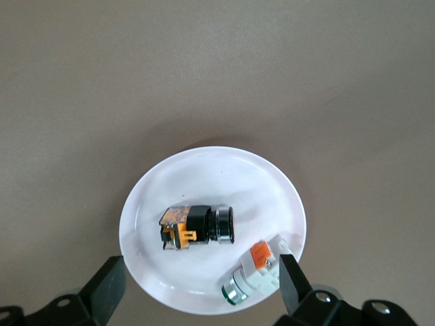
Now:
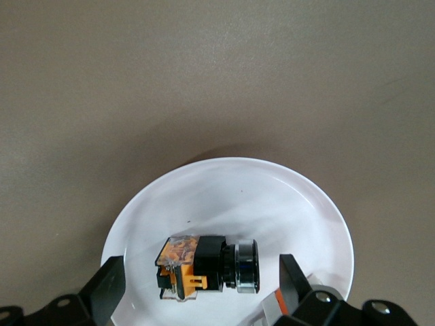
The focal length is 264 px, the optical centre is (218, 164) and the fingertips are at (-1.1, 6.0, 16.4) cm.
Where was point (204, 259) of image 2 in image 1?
[193, 219]
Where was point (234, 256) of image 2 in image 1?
[215, 217]
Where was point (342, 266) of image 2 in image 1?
[299, 228]
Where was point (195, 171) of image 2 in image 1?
[186, 157]
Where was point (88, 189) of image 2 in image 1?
[107, 172]
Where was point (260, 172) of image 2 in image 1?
[236, 157]
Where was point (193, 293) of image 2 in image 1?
[186, 244]
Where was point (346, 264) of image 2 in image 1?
[301, 226]
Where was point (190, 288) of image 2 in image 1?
[184, 240]
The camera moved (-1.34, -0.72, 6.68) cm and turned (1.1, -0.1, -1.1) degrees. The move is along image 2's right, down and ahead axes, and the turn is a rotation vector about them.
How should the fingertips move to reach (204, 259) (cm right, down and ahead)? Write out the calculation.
Match in image 1: (193, 219)
Lens distortion: small
Without the rotation = (193, 219) rotated by (-1.1, 0.1, 1.1) degrees = (192, 224)
Parallax in y = 224 - 259 = -35 px
Pixels from centre = 224 - 164 = 60 px
Depth = (focal length × move down - pixels from centre × move ahead) / parallax = (264 × (-0.72) - 60 × 6.68) / (-35) = (-190.08 - 400.8) / (-35) = -590.88 / (-35) = 16.9 cm
Right of the camera = (x - centre x) × depth / focal length = (204 - 218) × 16.9 / 264 = -0.9 cm
Down from the camera = (y - centre y) × depth / focal length = (259 - 164) × 16.9 / 264 = 6.1 cm
From the fingertips = (right, down, depth) - fingertips = (-0.9, 6.1, 16.9) - (-1.1, 6.0, 16.4) = (0.2, 0.1, 0.5) cm
Between the fingers? yes
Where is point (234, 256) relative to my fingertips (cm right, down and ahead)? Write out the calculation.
Match in image 1: (215, 217)
Lens distortion: small
Without the rotation = (215, 217) rotated by (-1.1, 0.1, 1.1) degrees = (214, 222)
Parallax in y = 222 - 256 = -34 px
Pixels from centre = 222 - 164 = 58 px
Depth = (focal length × move down - pixels from centre × move ahead) / parallax = (264 × (-0.72) - 58 × 6.68) / (-34) = (-190.08 - 387.44) / (-34) = -577.52 / (-34) = 17.0 cm
Right of the camera = (x - centre x) × depth / focal length = (234 - 218) × 17.0 / 264 = 1.0 cm
Down from the camera = (y - centre y) × depth / focal length = (256 - 164) × 17.0 / 264 = 5.9 cm
From the fingertips = (right, down, depth) - fingertips = (1.0, 5.9, 17.0) - (-1.1, 6.0, 16.4) = (2.1, -0.1, 0.6) cm
Between the fingers? maybe
